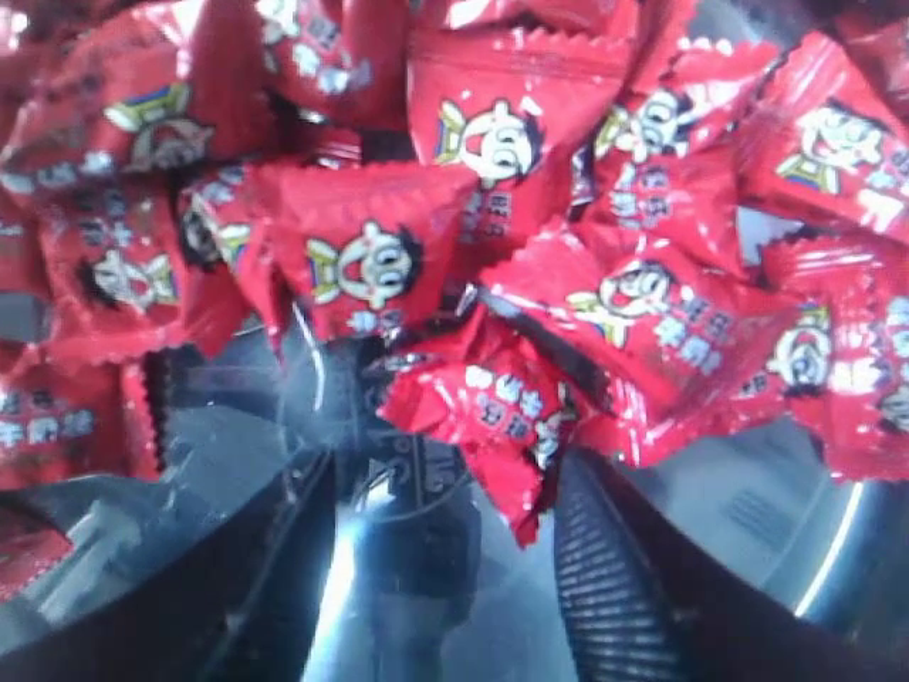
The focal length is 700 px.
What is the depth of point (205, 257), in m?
0.102
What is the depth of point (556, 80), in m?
0.102
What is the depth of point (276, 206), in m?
0.092
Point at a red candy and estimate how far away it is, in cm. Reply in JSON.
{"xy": [506, 103], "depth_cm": 10.4}
